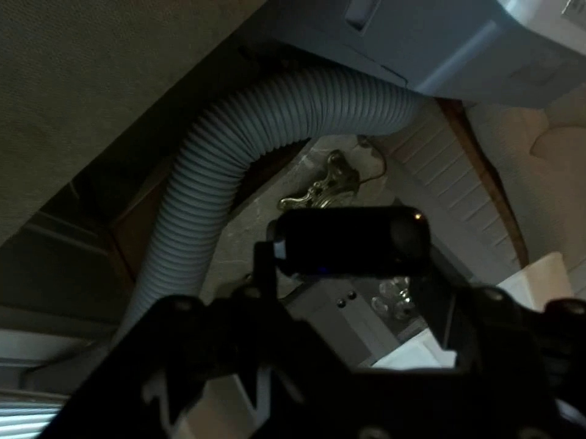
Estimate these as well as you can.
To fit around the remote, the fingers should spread 2.4 centimeters.
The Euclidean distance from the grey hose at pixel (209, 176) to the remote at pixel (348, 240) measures 61.4 centimeters.
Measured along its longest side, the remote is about 5.3 centimeters.
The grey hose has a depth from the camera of 74.8 centimeters.
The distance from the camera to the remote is 15.0 centimeters.
